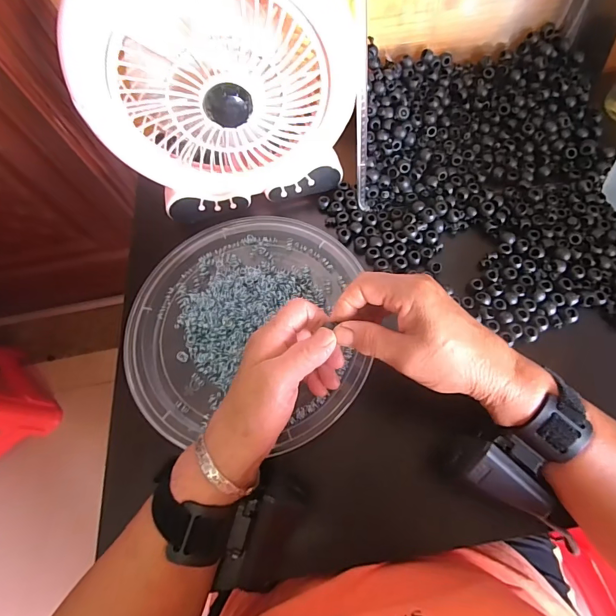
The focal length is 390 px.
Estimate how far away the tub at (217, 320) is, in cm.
39.1
